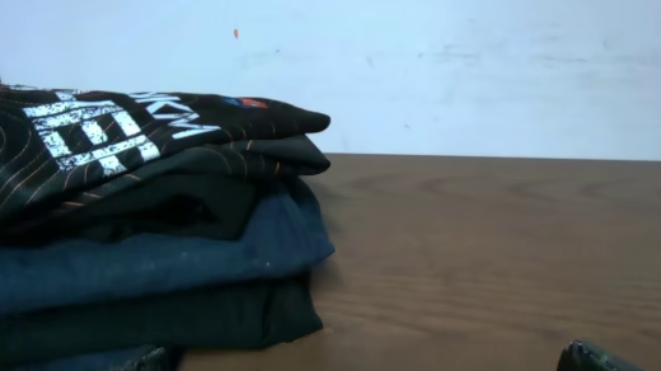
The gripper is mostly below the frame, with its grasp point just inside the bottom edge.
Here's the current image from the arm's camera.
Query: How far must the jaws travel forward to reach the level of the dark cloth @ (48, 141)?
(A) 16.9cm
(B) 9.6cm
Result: (A) 16.9cm
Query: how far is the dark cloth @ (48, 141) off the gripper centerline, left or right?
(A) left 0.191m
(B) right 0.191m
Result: (A) left 0.191m
